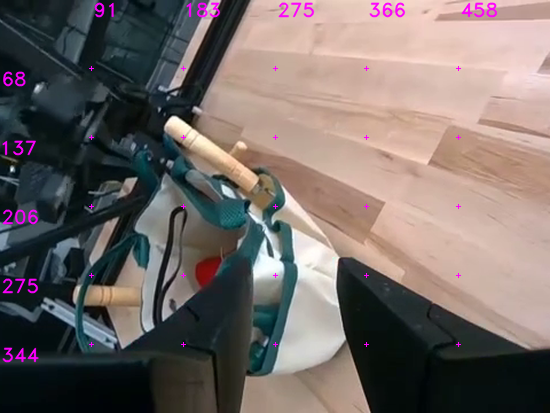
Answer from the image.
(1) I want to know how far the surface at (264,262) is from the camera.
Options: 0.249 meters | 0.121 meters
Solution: 0.249 meters
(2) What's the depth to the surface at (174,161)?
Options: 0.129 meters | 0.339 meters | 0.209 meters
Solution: 0.339 meters
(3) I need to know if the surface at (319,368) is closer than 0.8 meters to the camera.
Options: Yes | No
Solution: Yes
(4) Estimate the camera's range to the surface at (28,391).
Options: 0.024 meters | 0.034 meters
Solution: 0.034 meters
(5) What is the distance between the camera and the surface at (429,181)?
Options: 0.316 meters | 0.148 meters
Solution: 0.316 meters
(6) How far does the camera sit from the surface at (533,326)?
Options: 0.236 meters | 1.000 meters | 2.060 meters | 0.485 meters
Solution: 0.236 meters
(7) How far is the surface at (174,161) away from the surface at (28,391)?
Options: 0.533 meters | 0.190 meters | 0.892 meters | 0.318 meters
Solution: 0.318 meters
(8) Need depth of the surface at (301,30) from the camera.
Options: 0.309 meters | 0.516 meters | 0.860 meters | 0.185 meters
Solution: 0.516 meters
